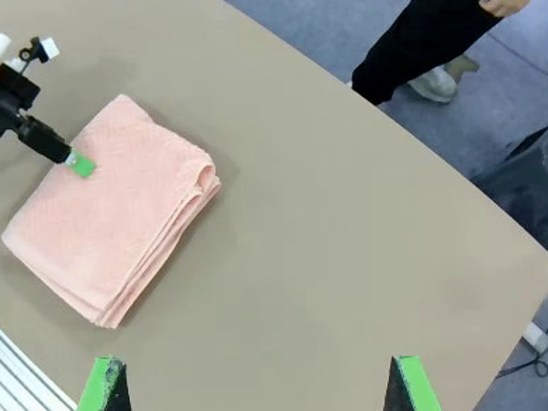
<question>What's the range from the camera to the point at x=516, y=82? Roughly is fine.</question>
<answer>Approximately 178 centimeters.</answer>
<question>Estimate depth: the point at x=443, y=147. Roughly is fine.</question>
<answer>Roughly 170 centimeters.</answer>
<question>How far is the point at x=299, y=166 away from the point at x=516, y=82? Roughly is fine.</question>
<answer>146 centimeters or so.</answer>
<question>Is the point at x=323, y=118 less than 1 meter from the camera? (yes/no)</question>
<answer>Yes.</answer>
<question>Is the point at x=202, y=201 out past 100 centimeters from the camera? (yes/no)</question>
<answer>No.</answer>
